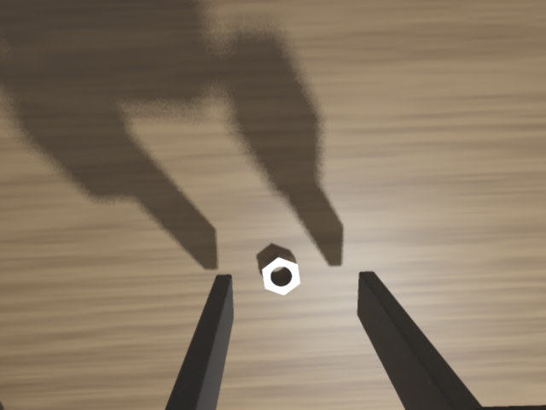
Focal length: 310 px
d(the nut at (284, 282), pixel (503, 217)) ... 10.9 cm.
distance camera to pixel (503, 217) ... 14.9 cm.
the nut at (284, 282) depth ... 14.8 cm.
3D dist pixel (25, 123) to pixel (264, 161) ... 10.5 cm.
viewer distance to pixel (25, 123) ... 13.4 cm.
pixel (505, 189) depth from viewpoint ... 14.6 cm.
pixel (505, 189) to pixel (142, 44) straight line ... 17.4 cm.
